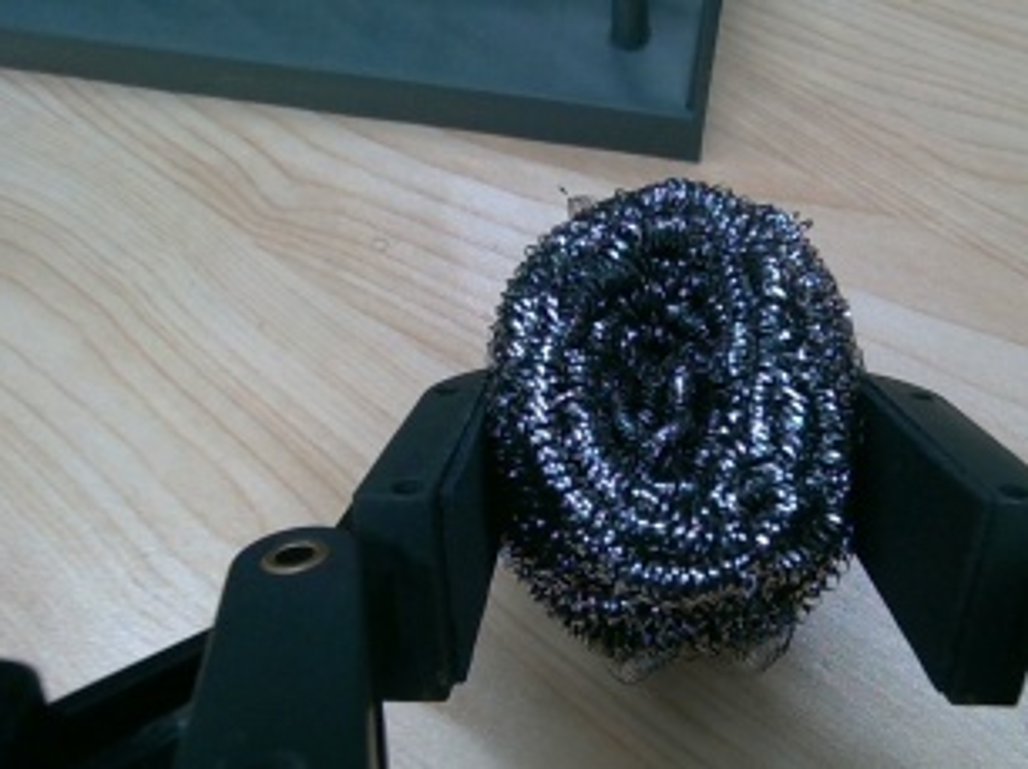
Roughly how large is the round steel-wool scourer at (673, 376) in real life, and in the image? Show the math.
Physical size ≈ 5.6 cm
Opposite edges: (673, 183), (673, 656)
Apparent size = 656 - 183 = 473 px
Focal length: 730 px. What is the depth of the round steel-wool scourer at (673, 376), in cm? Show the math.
Distance from the camera = focal length · physical size / apparent size = 730 · 5.6 / 473 = 8.6 cm
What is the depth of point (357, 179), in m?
0.17
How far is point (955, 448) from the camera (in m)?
0.08
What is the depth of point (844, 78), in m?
0.18
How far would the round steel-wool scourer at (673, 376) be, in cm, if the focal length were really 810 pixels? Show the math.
Distance from the camera = focal length · physical size / apparent size = 810 · 5.6 / 473 = 9.6 cm
